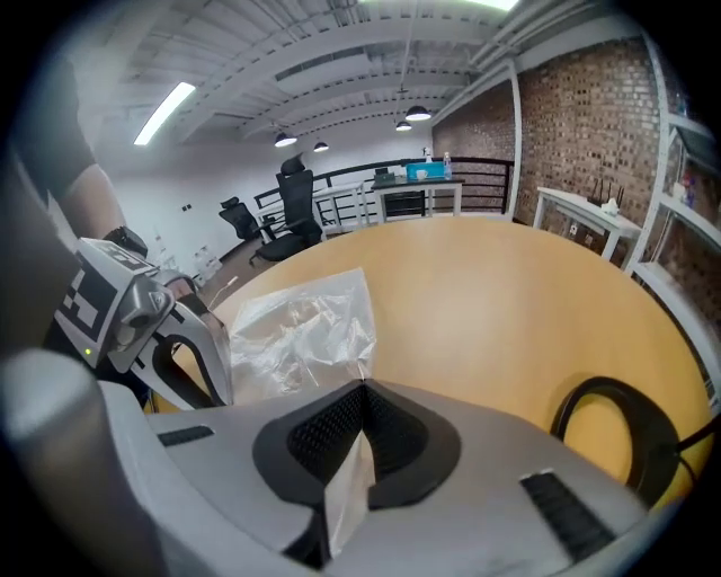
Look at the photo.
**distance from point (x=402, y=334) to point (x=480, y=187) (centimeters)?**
318.6 cm.

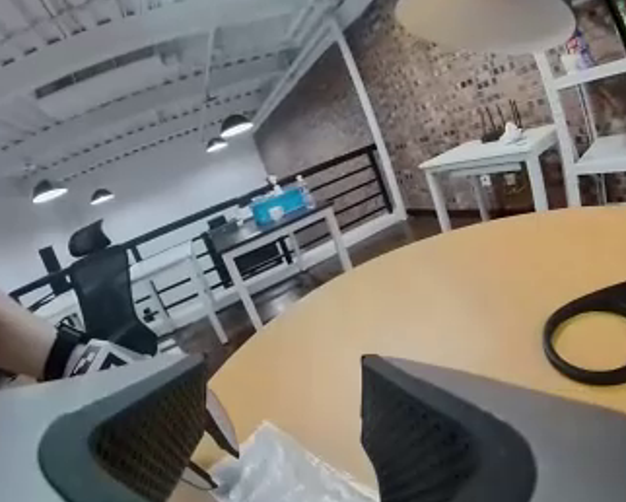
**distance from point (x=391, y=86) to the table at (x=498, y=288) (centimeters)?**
281.5 cm.

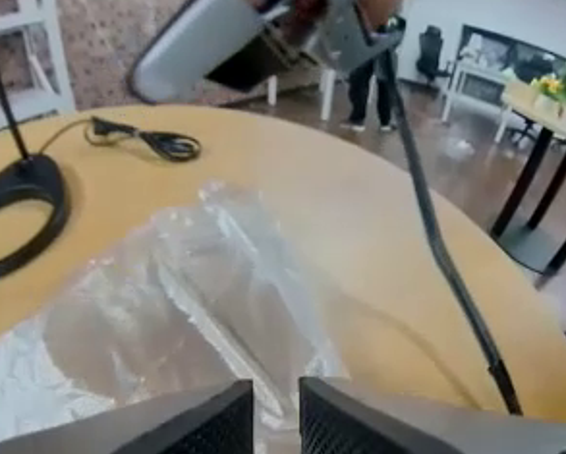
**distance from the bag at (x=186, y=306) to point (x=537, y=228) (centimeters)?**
220.0 cm.

